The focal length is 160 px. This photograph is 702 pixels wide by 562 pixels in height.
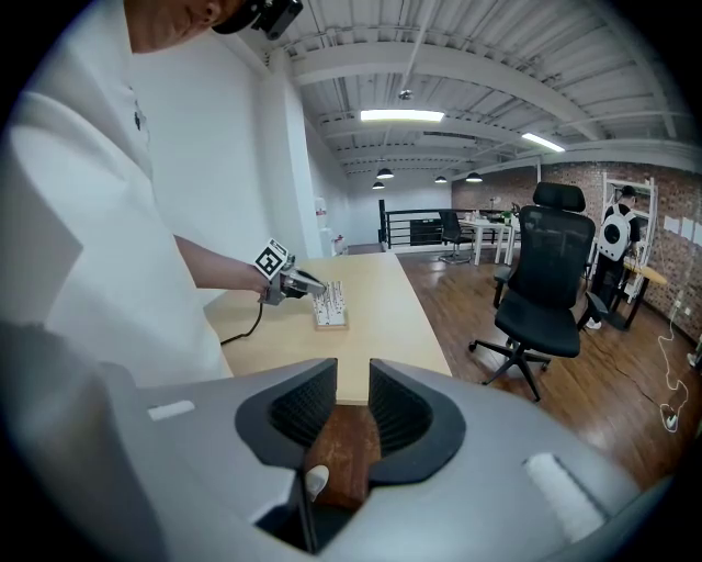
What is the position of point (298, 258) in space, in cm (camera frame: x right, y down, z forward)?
(-49.9, -20.4, 148.2)

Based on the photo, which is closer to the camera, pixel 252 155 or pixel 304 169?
pixel 252 155

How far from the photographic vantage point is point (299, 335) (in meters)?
0.46

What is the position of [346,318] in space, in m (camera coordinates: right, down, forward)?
(-0.020, 0.108, 0.464)

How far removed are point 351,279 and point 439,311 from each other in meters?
1.29

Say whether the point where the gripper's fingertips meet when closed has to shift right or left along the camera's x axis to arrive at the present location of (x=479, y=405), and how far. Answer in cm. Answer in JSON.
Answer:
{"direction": "right", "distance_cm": 5.7}

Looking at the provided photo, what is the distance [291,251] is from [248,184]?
0.66 meters

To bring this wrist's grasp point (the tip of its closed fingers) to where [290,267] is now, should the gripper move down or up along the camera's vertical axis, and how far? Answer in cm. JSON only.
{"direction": "up", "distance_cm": 8.8}

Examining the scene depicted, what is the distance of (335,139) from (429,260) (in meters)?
3.63

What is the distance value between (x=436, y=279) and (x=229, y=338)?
98.49 inches

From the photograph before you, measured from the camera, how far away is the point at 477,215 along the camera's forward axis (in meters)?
2.49

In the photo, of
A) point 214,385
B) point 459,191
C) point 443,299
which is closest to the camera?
point 214,385

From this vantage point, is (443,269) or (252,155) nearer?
(252,155)

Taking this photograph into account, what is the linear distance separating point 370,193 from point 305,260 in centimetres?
462.4

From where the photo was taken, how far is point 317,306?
0.46 meters

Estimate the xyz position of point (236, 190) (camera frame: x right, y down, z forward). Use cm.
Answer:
(-75.8, -58.6, 87.3)

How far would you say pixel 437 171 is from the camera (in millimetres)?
4418

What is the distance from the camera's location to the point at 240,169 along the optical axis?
88.8 cm

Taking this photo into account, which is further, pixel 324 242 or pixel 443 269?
pixel 443 269

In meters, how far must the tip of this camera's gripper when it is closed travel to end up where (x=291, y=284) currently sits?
0.33

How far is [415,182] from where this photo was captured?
4.62 metres

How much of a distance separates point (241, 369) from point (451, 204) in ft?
20.26

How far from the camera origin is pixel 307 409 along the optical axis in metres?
0.08

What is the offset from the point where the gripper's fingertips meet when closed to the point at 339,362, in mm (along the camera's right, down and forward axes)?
(-25, 137, 255)

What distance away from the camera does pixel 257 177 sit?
1070 millimetres

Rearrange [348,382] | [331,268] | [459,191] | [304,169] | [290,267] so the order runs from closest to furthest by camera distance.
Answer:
[348,382] < [290,267] < [331,268] < [304,169] < [459,191]

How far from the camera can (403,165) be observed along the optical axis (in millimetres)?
4426
